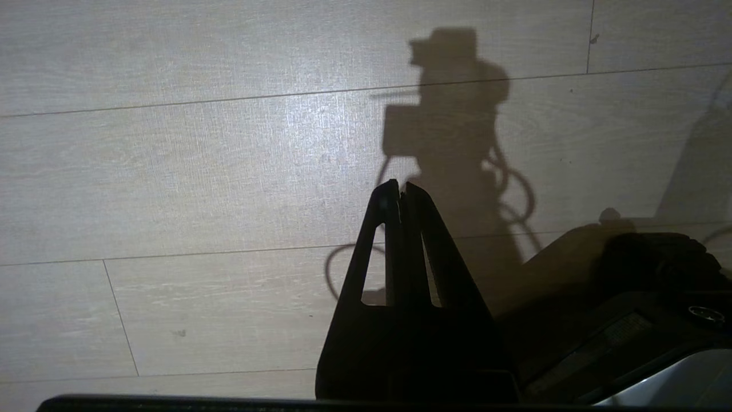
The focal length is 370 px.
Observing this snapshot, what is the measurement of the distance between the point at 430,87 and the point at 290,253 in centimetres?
28.3

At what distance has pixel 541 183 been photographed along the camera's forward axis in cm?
47.8

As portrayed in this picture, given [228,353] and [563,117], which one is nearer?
[563,117]

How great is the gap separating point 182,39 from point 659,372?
0.557 m

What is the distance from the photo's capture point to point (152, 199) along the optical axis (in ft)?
1.618

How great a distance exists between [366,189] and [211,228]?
21.6 centimetres

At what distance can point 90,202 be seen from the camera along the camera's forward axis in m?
0.496

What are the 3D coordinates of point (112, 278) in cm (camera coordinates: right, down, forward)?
(-36.5, 9.6, 53.0)

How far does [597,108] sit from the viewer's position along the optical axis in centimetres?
45.0

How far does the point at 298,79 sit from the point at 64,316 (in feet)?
1.632

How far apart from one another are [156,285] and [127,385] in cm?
19.3

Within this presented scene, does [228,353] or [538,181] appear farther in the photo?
[228,353]

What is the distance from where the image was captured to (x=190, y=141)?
469 millimetres

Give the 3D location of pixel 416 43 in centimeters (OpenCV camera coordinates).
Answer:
(5.8, -19.5, 43.1)

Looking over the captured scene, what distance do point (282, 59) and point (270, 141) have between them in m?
0.098

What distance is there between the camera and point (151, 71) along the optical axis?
0.445 m

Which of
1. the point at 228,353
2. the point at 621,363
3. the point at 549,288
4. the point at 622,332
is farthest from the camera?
the point at 228,353

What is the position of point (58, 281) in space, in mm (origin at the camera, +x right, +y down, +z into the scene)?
(-446, 102, 534)

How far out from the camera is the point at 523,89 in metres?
0.445

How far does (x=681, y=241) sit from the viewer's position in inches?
16.58

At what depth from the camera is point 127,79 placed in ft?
1.470

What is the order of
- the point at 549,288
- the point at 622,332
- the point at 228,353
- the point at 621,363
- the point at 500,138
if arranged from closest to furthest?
the point at 621,363 < the point at 622,332 < the point at 500,138 < the point at 549,288 < the point at 228,353
